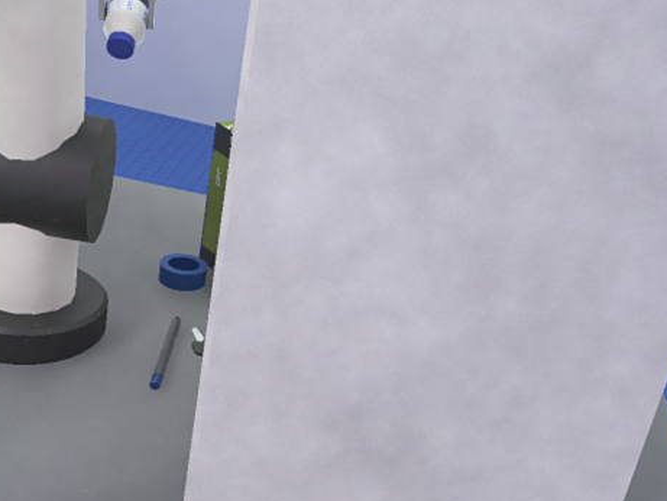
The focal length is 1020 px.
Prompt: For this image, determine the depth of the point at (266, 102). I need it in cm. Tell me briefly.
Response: Depth: 46.3 centimetres.

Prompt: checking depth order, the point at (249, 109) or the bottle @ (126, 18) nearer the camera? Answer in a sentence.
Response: The point at (249, 109) is closer.

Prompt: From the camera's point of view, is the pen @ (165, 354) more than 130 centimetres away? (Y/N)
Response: N

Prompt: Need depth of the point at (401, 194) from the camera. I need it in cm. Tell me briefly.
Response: Roughly 48.1 centimetres from the viewpoint.

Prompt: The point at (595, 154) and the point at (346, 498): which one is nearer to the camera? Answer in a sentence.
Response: The point at (595, 154) is closer.

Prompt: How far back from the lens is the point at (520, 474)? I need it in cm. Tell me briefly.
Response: Approximately 54.9 centimetres.

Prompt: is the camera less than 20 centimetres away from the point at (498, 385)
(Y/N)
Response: N

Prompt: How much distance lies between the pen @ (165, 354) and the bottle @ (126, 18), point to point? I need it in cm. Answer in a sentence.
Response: I get 43.9 centimetres.

